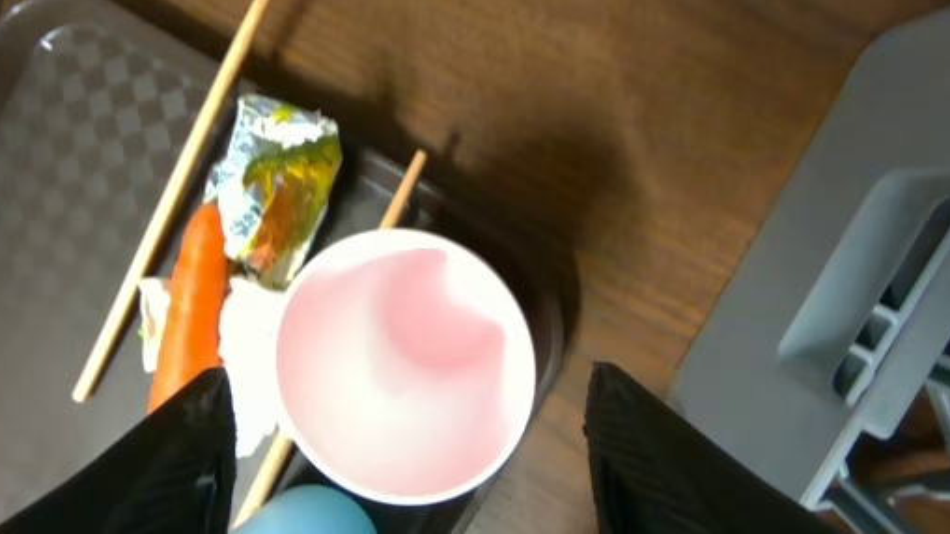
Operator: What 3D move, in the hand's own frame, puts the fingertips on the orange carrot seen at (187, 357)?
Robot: Shift 95 mm left, 93 mm down and 126 mm forward.
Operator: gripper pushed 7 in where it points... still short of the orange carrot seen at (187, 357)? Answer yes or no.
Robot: No
